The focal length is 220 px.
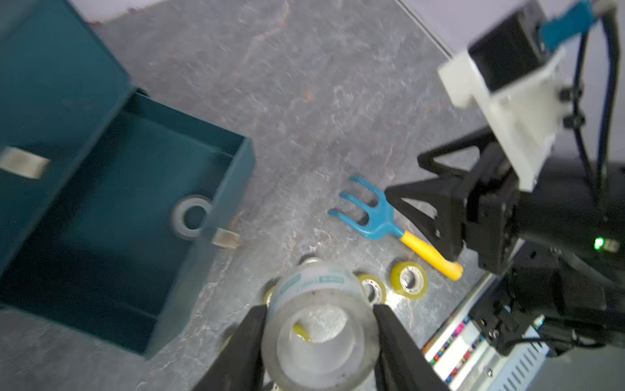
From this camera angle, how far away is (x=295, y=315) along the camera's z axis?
76mm

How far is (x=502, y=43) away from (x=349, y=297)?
5.29 inches

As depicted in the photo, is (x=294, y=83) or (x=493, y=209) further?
(x=294, y=83)

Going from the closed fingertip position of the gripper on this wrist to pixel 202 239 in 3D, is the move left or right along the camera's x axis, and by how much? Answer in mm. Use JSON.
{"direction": "left", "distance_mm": 103}

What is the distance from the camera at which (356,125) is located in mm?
389

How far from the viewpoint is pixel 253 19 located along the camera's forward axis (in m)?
0.42

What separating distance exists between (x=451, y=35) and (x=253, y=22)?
41.5cm

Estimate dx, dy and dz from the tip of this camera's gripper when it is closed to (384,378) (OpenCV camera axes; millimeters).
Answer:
(26, 14, -14)

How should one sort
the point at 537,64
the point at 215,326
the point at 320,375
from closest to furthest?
the point at 320,375
the point at 537,64
the point at 215,326

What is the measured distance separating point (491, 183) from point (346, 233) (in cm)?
21.8

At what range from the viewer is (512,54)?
108mm

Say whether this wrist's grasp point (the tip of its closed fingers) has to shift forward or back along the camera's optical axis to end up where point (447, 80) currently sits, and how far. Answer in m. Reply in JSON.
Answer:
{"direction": "forward", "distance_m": 0.031}

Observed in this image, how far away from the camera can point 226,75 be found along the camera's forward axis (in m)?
0.38

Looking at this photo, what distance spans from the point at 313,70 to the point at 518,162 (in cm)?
36.7

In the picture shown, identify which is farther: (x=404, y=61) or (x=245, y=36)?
(x=404, y=61)

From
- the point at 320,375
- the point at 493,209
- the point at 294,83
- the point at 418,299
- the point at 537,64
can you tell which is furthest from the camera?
the point at 294,83

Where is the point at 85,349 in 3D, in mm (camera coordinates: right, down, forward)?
(-278, 177, 263)

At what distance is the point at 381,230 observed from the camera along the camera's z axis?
0.33 meters

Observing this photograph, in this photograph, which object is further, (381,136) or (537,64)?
(381,136)

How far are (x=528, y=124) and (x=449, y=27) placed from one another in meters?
0.48

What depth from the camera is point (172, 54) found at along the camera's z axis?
1.250ft

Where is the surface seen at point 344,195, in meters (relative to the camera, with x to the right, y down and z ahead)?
(0.044, 0.005, 0.333)

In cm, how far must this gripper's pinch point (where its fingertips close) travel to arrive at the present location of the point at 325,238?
23.7

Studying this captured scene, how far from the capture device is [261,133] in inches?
14.30

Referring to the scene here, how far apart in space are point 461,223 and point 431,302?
23.9cm

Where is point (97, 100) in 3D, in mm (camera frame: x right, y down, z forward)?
(-206, -82, 206)

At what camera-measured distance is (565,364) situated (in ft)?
1.08
